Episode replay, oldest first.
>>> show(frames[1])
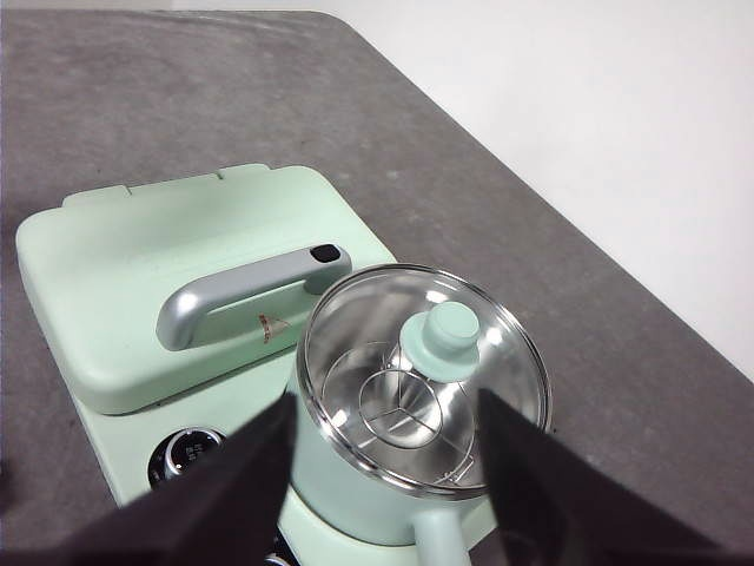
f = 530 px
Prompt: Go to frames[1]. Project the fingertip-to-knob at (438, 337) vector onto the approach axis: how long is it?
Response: around 150 millimetres

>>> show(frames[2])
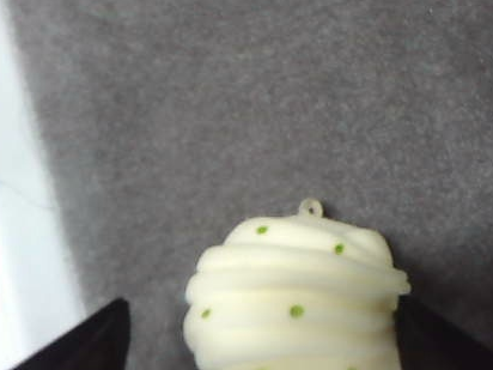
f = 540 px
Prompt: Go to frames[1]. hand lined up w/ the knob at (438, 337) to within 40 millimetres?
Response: no

